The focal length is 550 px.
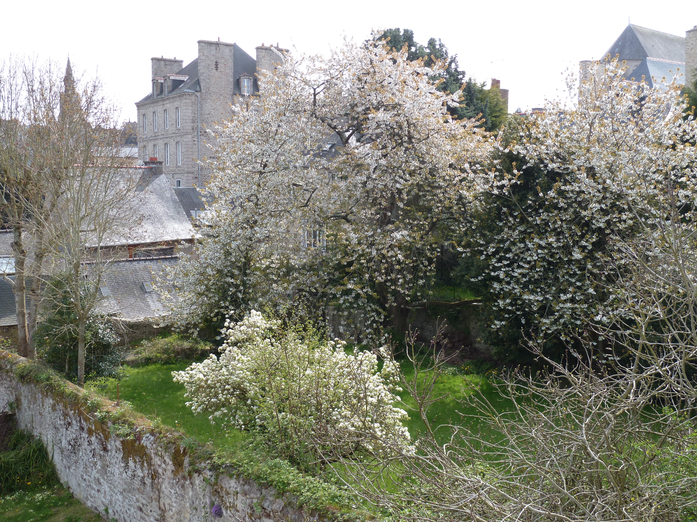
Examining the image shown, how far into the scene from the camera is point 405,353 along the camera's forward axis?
58.1 ft

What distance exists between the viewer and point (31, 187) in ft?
51.8

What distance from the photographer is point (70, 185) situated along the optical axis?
1441cm

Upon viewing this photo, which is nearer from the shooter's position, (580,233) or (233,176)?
(580,233)

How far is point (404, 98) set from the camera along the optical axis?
15.0 m

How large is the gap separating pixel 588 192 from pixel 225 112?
36091mm

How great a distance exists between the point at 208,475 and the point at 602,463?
5.26 m

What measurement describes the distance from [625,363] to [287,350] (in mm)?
8315

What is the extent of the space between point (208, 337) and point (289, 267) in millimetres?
3721

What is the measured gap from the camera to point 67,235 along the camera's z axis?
1424 cm

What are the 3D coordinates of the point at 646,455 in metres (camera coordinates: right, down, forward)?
(2.80, 1.83, 5.22)

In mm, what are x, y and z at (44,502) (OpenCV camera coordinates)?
(-5829, 4630, 10560)

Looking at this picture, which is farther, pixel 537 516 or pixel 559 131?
pixel 559 131

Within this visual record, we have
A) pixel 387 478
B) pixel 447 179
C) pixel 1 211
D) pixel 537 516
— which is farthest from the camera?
pixel 1 211

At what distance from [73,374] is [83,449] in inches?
156

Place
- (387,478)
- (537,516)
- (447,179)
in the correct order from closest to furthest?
(537,516)
(387,478)
(447,179)

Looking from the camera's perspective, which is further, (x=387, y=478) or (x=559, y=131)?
(x=559, y=131)

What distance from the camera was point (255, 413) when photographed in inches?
347

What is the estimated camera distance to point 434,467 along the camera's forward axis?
4.84 m

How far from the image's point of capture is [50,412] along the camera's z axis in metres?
11.5

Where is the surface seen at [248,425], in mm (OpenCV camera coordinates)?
(-1599, 2638, 8850)

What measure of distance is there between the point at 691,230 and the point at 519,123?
7.24 metres

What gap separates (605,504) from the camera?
4129 millimetres
